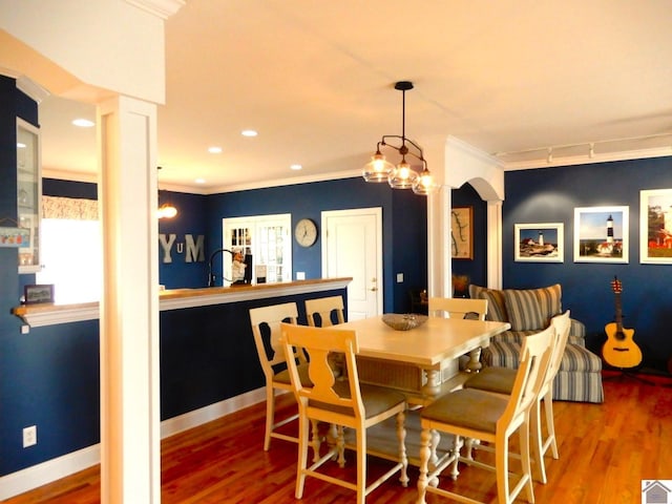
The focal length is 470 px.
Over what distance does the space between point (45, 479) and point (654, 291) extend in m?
5.89

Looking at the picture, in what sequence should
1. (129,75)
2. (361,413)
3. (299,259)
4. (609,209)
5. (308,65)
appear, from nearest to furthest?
1. (129,75)
2. (361,413)
3. (308,65)
4. (609,209)
5. (299,259)

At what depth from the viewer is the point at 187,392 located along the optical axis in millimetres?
3668

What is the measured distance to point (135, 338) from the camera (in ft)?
6.36

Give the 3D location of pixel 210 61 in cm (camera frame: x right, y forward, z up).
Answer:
(-74, 279, 112)

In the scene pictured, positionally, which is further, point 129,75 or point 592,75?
point 592,75

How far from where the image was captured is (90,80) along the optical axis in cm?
176

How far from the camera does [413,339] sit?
9.54 ft

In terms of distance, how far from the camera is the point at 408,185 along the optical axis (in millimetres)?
3311

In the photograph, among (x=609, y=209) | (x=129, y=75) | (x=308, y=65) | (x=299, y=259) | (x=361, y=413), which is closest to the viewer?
(x=129, y=75)

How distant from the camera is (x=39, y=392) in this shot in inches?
109

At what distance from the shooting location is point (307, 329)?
2.43 metres

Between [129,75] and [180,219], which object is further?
[180,219]

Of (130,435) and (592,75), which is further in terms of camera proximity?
(592,75)

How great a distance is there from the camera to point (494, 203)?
20.4 ft

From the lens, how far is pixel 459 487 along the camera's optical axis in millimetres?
2727

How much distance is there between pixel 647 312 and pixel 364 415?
4401 millimetres

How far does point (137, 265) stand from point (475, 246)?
5.35 m

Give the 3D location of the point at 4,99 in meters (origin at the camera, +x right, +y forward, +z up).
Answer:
(-1.88, 2.69, 0.87)

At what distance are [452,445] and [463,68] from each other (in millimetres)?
2415

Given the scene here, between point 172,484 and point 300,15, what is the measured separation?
8.79 feet

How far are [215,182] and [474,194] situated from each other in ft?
13.0

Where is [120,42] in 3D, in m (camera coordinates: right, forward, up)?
(-0.85, 1.87, 0.82)
